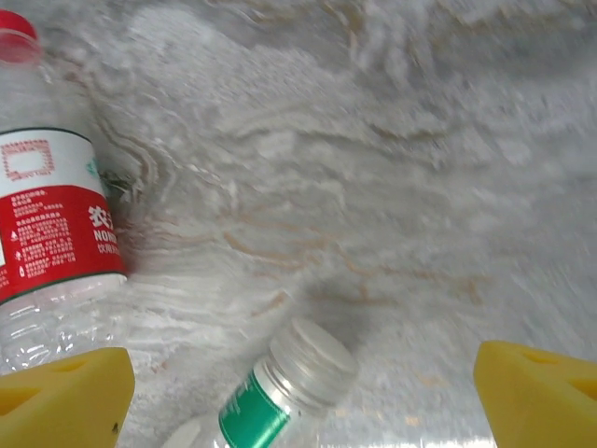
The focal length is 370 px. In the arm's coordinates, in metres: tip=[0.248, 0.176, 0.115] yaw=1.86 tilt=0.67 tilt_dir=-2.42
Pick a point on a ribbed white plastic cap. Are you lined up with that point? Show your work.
Ribbed white plastic cap: pixel (313, 361)
Spot straight below the gripper: (364, 321)
Offset right in the image ~ -0.016 m
Offset up in the image ~ -0.012 m
Image right, in the arm's axes = (cos(yaw), sin(yaw)) = (cos(1.86), sin(1.86)) = (-0.285, 0.958)
Image up, in the arm's axes = (-sin(yaw), cos(yaw)) = (-0.958, -0.285)
Move = offset right * image right + offset up * image up = -0.016 * (-0.285, 0.958) + (-0.012) * (-0.958, -0.285) = (0.016, -0.012) m
New position = tip + move = (0.248, 0.176) + (0.016, -0.012) = (0.264, 0.164) m
Distance to move = sqrt(0.016**2 + (-0.012)**2) = 0.02000 m
Lined up (within 0.02 m)? 0.02000 >= 0.02, so no
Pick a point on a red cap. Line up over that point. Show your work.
Red cap: pixel (20, 46)
Spot straight below the gripper: (364, 321)
Offset right in the image ~ -0.217 m
Offset up in the image ~ 0.182 m
Image right, in the arm's axes = (cos(yaw), sin(yaw)) = (cos(1.86), sin(1.86)) = (-0.285, 0.958)
Image up, in the arm's axes = (-sin(yaw), cos(yaw)) = (-0.958, -0.285)
Move = offset right * image right + offset up * image up = -0.217 * (-0.285, 0.958) + 0.182 * (-0.958, -0.285) = (-0.113, -0.260) m
New position = tip + move = (0.248, 0.176) + (-0.113, -0.260) = (0.135, -0.084) m
Distance to move = sqrt((-0.113)**2 + (-0.260)**2) = 0.283 m
Already lined up (within 0.02 m)? 0.283 >= 0.02, so no
